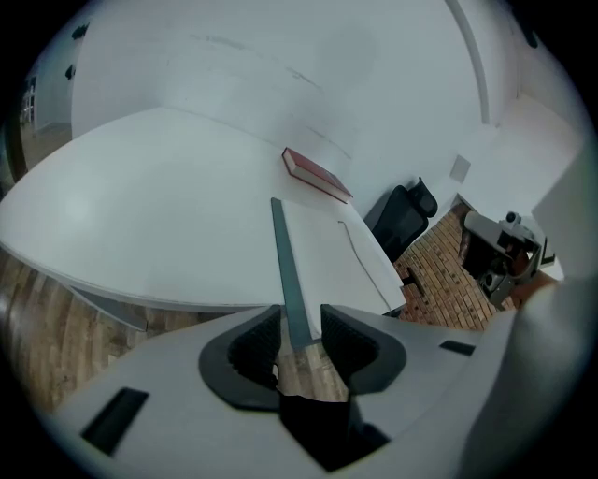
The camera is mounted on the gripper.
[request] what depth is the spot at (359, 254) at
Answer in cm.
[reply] 27.1 centimetres
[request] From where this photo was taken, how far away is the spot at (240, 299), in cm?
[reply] 11.0 centimetres
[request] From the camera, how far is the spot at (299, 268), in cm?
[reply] 16.4 centimetres
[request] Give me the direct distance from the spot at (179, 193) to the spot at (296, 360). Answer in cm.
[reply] 98.3 centimetres
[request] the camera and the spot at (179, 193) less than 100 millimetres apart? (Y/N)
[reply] N
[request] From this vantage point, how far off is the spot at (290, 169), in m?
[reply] 0.377 metres
